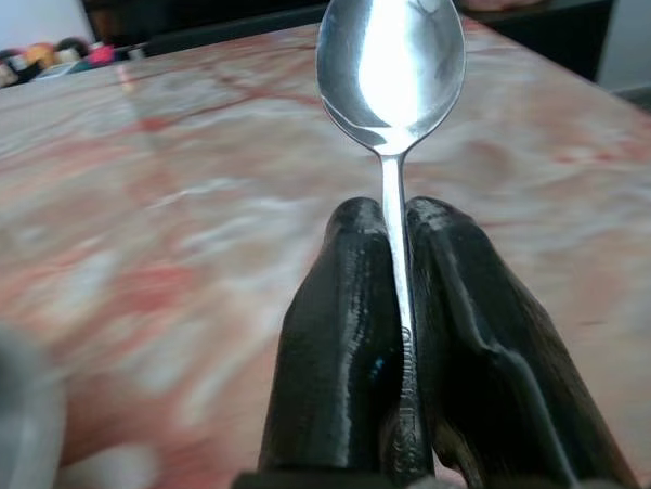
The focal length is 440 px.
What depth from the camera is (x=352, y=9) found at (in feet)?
0.39

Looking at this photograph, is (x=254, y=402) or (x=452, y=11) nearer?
(x=452, y=11)

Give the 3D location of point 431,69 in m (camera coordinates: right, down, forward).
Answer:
(0.028, -0.046, 0.115)

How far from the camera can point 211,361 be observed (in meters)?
0.18

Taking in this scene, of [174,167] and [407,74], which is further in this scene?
[174,167]

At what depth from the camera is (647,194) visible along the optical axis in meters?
0.23

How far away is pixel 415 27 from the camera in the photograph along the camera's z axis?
115 mm

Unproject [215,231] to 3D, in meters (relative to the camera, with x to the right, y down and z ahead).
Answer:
(-0.066, -0.008, 0.262)

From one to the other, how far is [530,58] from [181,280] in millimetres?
379

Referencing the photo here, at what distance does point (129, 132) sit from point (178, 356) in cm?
31.0

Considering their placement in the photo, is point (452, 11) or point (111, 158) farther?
point (111, 158)

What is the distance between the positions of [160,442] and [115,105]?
0.46 metres

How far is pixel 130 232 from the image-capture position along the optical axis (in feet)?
0.91

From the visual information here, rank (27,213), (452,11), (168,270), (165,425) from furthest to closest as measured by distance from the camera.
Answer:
1. (27,213)
2. (168,270)
3. (165,425)
4. (452,11)

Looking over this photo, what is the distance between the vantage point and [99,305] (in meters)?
0.23

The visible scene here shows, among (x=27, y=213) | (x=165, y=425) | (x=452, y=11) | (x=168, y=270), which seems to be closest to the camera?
(x=452, y=11)

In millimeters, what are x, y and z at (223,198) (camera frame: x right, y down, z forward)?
(-67, -30, 290)

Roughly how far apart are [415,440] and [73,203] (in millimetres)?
333

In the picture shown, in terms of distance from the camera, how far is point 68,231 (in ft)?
0.96

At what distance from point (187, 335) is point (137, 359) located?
23mm

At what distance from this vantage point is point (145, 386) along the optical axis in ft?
0.59

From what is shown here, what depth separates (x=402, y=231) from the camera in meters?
0.09

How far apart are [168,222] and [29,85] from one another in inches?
24.45
